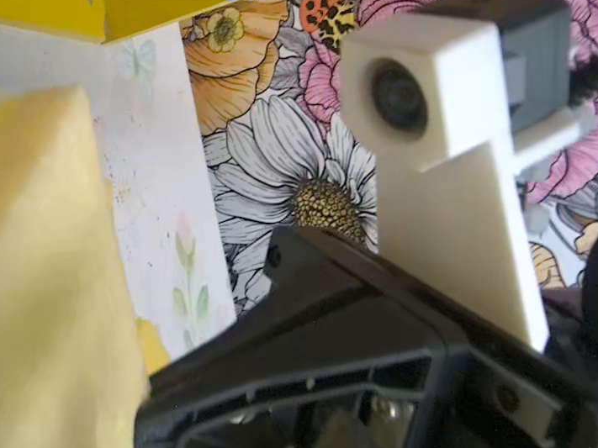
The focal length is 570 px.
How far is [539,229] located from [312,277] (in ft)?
2.209

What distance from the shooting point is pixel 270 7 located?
80.9 centimetres

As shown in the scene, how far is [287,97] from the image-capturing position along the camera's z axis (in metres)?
0.824

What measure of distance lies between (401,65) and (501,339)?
0.072m

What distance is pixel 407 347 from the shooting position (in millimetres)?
161

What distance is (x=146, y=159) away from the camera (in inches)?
22.77

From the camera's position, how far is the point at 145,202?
1.836 ft

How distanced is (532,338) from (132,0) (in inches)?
17.51

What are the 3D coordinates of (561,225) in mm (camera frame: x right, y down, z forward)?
(283, -8, 798)

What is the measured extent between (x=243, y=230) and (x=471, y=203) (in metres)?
0.703

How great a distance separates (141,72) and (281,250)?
450 millimetres

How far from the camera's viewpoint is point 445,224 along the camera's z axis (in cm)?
18.1

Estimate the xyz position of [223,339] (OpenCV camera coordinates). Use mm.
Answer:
(-21, 29, 159)

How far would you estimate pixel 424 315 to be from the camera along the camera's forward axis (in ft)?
0.570

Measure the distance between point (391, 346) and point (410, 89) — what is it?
0.060 metres

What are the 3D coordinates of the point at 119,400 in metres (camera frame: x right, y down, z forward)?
(-0.039, 0.036, 0.124)

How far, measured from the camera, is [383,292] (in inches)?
7.03

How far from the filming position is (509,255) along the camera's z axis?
17.0 centimetres
